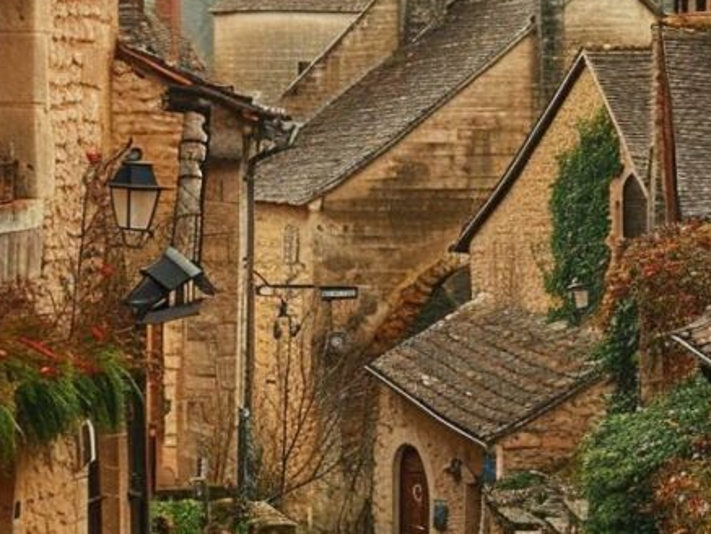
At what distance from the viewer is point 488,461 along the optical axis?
33.6 m

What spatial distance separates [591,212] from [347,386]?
23.1ft

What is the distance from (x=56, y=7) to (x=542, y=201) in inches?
808

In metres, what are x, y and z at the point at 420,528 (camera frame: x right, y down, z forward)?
(0.97, 3.89, 37.50)

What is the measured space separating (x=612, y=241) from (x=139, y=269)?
1658cm

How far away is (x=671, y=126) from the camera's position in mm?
27142

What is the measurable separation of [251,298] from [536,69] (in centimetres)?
1683

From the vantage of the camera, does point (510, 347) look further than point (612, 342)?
Yes

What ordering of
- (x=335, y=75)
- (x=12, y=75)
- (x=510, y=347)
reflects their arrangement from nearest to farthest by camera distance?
(x=12, y=75) < (x=510, y=347) < (x=335, y=75)

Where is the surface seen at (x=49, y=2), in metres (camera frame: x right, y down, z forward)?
(-1.89, -1.64, 15.80)

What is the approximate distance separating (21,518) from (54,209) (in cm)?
205

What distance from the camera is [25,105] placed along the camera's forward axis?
15589 millimetres

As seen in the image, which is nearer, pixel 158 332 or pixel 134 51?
pixel 134 51

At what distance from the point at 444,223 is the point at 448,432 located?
643cm

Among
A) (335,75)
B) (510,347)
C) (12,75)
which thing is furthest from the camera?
(335,75)

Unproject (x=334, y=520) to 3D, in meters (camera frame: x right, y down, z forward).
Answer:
(-0.33, 3.99, 39.71)

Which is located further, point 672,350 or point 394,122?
point 394,122

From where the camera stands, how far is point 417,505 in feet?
123

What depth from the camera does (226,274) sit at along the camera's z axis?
2053 cm

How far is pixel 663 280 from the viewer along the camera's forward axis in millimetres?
25984

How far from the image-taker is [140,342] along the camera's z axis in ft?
56.5

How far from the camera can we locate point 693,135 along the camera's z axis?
27.2 m

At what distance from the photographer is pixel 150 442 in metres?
19.9
